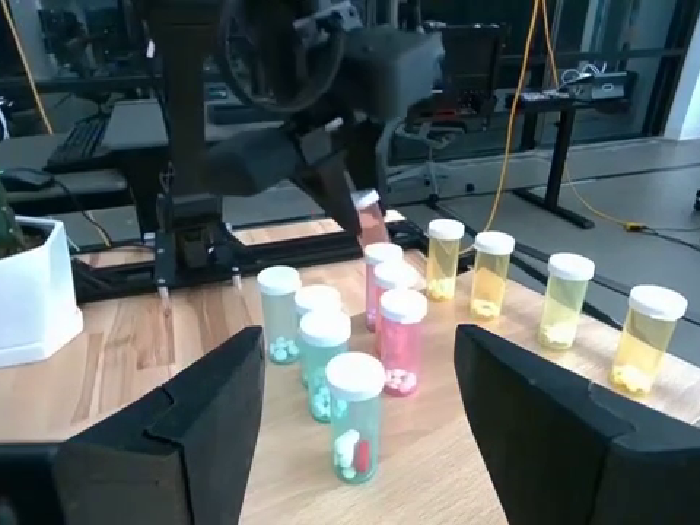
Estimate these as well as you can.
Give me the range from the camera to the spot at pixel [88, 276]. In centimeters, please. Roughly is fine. Approx. 65cm.
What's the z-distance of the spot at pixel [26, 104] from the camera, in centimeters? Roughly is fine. Approx. 317cm.
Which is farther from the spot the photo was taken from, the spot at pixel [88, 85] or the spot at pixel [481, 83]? The spot at pixel [88, 85].
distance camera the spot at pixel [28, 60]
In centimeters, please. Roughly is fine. Approx. 314cm.
